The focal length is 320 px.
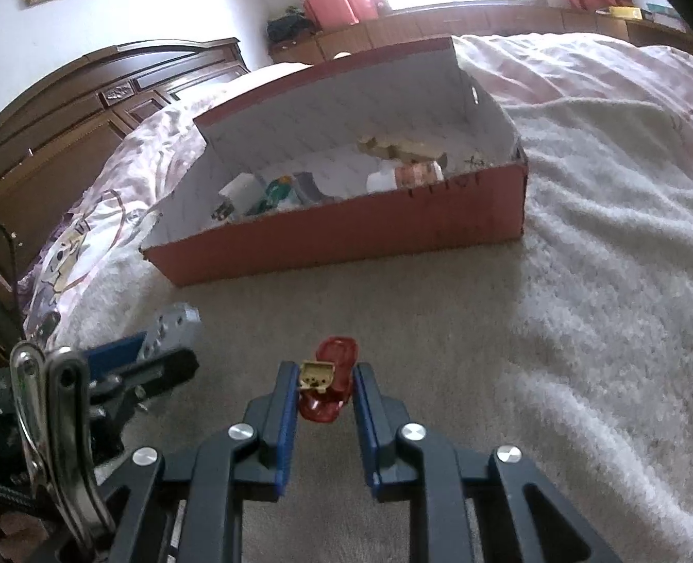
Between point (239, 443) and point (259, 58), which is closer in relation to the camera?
point (239, 443)

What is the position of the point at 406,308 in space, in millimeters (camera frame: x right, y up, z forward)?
(32, -14, 164)

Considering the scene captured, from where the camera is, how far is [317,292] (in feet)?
0.63

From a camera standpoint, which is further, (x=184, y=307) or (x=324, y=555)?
(x=184, y=307)

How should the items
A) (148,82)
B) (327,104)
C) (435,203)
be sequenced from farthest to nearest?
(148,82), (327,104), (435,203)

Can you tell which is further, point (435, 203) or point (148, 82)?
point (148, 82)

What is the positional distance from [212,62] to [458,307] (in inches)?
76.40

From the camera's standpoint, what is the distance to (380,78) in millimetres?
239

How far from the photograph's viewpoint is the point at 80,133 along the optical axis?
0.71 m

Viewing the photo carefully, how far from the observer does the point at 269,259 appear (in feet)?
0.67

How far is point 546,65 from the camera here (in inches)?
11.29

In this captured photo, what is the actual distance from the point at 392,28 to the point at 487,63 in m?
1.98

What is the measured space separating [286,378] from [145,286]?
0.24 meters

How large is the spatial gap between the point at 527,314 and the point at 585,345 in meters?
0.04

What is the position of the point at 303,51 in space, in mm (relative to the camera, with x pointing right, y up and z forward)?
(-290, 1753, 1917)

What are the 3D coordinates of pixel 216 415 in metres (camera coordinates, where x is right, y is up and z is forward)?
(-0.073, -0.077, 0.158)

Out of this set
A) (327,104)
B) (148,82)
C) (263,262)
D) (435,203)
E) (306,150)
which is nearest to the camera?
(435,203)

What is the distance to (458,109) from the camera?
25.2 centimetres

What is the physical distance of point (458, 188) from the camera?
0.473 feet

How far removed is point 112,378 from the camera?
101mm

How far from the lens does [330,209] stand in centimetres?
16.2

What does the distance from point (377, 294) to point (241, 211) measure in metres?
0.14

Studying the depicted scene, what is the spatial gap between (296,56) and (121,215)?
2192mm
